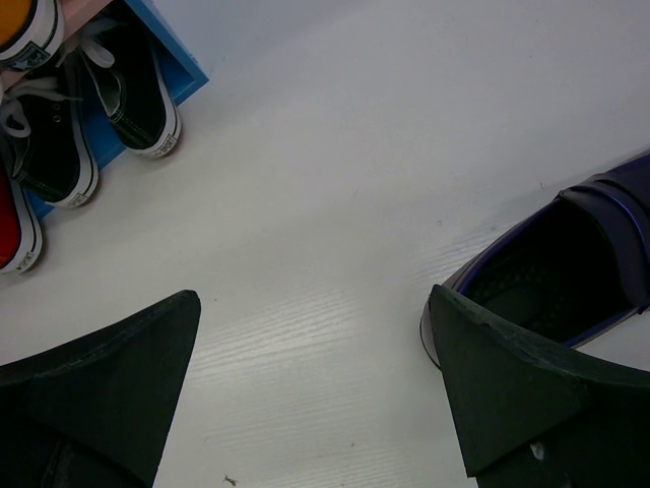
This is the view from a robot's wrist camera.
### If the sneakers near (142, 102) should be pushed toward the red shoe near (14, 229), do the fingers go on its right or left side in the camera image?
Options: right | left
right

### If this photo were printed on thin paper and viewed through the back against a light, would the sneakers near (142, 102) appear to the right or left of the red shoe near (14, 229)?
Options: right | left
left

### Suppose the picture is drawn on a screen starting at its bottom row. Which shows up first, the red shoe near (14, 229) or the sneakers near (142, 102)?
Options: the sneakers | the red shoe
the red shoe

